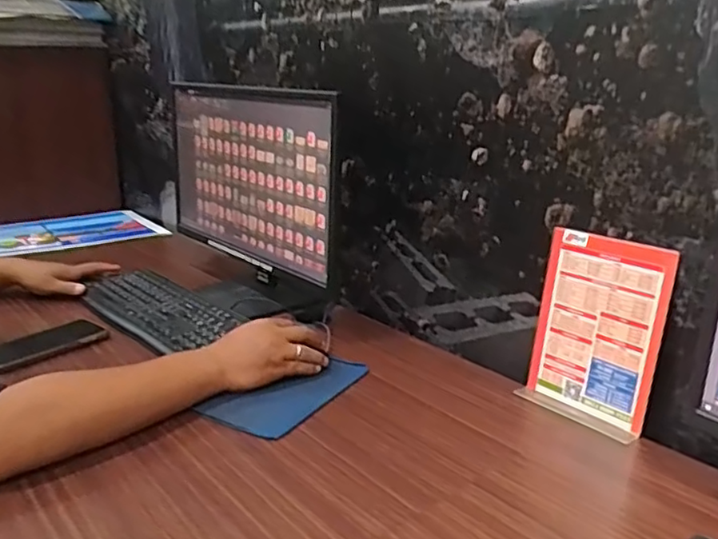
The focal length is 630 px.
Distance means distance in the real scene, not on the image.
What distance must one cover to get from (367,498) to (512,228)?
410 millimetres

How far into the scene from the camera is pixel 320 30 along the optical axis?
1.065m

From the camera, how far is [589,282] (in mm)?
746

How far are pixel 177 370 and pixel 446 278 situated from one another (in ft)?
1.372

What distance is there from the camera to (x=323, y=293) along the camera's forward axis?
1.116 metres

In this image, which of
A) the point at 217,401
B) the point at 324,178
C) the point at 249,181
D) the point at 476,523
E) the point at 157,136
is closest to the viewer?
the point at 476,523

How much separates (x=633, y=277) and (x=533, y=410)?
204 millimetres

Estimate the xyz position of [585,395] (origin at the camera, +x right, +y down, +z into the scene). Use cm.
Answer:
(27.1, 15.0, 75.8)

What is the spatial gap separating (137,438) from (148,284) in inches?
18.93

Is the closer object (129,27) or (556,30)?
(556,30)

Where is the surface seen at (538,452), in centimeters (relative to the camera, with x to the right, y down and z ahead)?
(19.7, 20.0, 69.6)

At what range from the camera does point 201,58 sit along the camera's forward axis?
141.0 cm

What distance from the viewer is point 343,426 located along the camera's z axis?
0.720 metres

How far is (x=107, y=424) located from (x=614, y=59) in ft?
2.201

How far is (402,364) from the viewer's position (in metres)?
0.878

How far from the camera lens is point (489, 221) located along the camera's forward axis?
0.859 m

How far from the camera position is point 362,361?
34.54 inches

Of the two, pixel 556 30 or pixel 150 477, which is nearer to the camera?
pixel 150 477

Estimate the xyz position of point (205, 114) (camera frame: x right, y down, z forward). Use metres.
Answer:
(-0.278, -0.281, 1.153)

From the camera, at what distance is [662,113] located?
0.658m

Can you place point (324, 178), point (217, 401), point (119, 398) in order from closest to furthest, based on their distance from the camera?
point (119, 398) < point (217, 401) < point (324, 178)

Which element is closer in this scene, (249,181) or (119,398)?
(119,398)

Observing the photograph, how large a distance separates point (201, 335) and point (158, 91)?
2.825 ft
